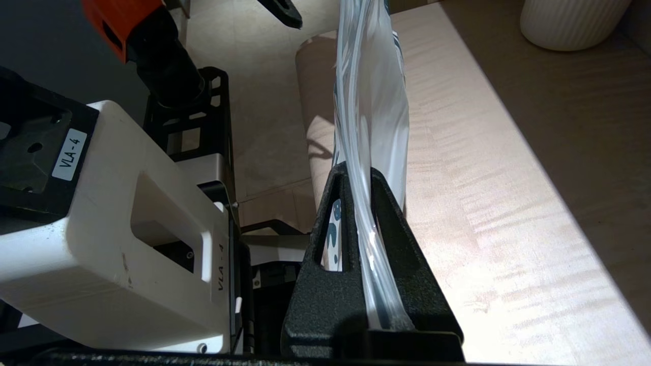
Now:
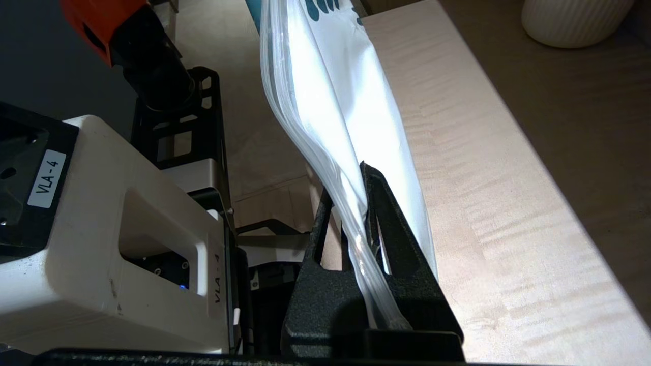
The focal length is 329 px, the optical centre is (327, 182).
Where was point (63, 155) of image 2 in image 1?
[84, 134]
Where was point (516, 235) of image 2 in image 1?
[509, 225]
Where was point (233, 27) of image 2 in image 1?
[243, 32]
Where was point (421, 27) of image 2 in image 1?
[424, 30]
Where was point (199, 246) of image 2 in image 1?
[205, 235]
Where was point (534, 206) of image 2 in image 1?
[528, 198]
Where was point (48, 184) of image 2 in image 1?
[70, 159]
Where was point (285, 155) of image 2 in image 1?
[290, 158]
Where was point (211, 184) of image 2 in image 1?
[218, 177]
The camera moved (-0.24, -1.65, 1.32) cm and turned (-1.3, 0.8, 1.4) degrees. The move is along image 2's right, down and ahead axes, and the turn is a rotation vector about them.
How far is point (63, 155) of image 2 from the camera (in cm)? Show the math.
Same point in image 1: (84, 134)
Lens distortion: small
With the camera's turn undone = (84, 134) rotated by (1.3, -0.8, -1.4) degrees = (75, 132)
Parallax in y = 132 - 155 = -23 px
Pixels from centre = 132 - 182 = -50 px
Depth = (focal length * move down - pixels from centre * move ahead) / parallax = (329 * (-1.65) - (-50) * 1.32) / (-23) = (-542.85 - (-66)) / (-23) = -476.85 / (-23) = 20.7 cm
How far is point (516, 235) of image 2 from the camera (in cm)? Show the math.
Same point in image 1: (509, 225)
Lens distortion: small
With the camera's turn undone = (509, 225) rotated by (1.3, -0.8, -1.4) degrees = (503, 213)
Parallax in y = 213 - 235 = -22 px
Pixels from centre = 213 - 182 = 31 px
Depth = (focal length * move down - pixels from centre * move ahead) / parallax = (329 * (-1.65) - 31 * 1.32) / (-22) = (-542.85 - 40.92) / (-22) = -583.77 / (-22) = 26.5 cm
